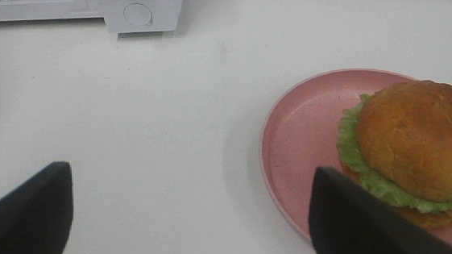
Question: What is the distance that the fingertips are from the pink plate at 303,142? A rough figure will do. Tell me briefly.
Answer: approx 30 cm

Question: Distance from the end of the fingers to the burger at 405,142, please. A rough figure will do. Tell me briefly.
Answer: Looks like 23 cm.

